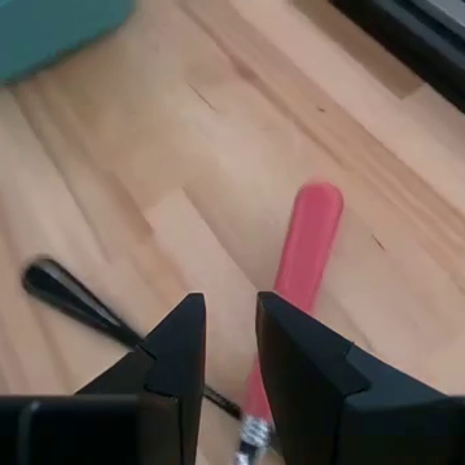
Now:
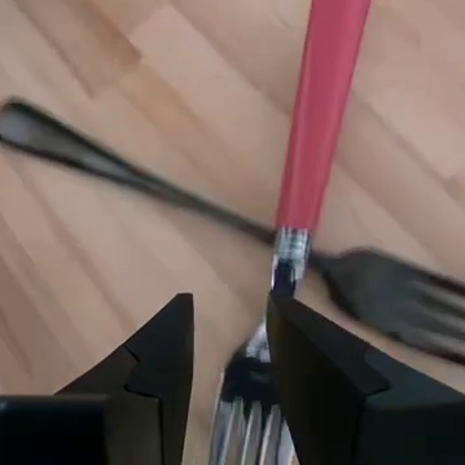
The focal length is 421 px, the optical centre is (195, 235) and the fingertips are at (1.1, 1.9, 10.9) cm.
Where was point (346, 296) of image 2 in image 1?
out of view
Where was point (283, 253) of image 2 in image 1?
[247, 436]
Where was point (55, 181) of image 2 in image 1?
[64, 328]
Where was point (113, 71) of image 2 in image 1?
[128, 241]
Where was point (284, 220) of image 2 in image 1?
[249, 407]
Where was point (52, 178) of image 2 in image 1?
[63, 325]
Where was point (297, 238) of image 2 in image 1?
[259, 427]
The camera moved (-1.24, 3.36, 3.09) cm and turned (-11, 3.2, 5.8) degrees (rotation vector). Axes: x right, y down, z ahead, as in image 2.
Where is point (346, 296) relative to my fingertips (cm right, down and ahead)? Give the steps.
In image 1: out of view, so can't triangulate
Depth by eye ≈ 13.7 cm
Right of the camera = (x - centre x) * depth / focal length = (346 - 195) * 13.7 / 421 = 4.9 cm
Down from the camera = (y - centre y) * depth / focal length = (296 - 235) * 13.7 / 421 = 2.0 cm
Offset = (right, down, depth) - fingertips = (4.9, 2.0, 13.7) - (1.1, 1.9, 10.9) = (3.8, 0.1, 2.8) cm
Between the fingers? no
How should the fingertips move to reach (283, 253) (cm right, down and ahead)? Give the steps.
In image 1: (247, 436)
Lens distortion: small
With the camera's turn undone = (247, 436) rotated by (11, -3.2, -5.8) degrees = (235, 339)
Shift in y = 339 - 253 = 86 px
Pixels from centre = 339 - 235 = 104 px
Depth = (focal length * move down - pixels from centre * move ahead) / shift = (421 * 3.36 - 104 * 3.09) / 86 = (1414.56 - 321.36) / 86 = 1093.2 / 86 = 12.7 cm
Right of the camera = (x - centre x) * depth / focal length = (283 - 195) * 12.7 / 421 = 2.7 cm
Down from the camera = (y - centre y) * depth / focal length = (253 - 235) * 12.7 / 421 = 0.5 cm
Offset = (right, down, depth) - fingertips = (2.7, 0.5, 12.7) - (1.1, 1.9, 10.9) = (1.6, -1.4, 1.8) cm
Between the fingers? no
